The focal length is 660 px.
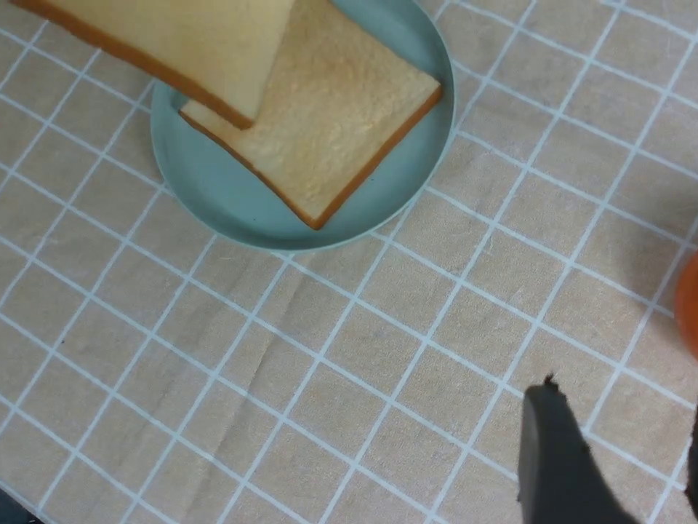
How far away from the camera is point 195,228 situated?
421 mm

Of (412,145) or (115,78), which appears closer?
(412,145)

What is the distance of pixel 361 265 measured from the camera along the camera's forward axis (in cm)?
39.5

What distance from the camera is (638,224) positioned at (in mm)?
373

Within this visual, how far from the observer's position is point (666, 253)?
0.366m

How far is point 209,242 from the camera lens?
416 millimetres

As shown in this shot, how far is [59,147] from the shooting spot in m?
0.454

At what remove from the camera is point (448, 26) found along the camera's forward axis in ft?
1.397

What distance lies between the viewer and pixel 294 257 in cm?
40.4

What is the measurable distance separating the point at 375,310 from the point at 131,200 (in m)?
0.177

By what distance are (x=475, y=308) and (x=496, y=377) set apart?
0.040 meters

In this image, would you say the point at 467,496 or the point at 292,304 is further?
the point at 292,304

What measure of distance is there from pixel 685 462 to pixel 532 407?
0.290m

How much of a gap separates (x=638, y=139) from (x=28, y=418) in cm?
40.2

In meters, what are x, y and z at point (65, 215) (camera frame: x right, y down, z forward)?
(-0.185, -0.031, 0.440)

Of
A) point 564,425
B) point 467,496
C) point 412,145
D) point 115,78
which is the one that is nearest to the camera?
point 564,425

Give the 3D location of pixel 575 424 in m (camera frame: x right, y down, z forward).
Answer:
(0.034, 0.024, 0.097)

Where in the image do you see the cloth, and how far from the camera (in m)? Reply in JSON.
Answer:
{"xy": [628, 394], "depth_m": 0.350}
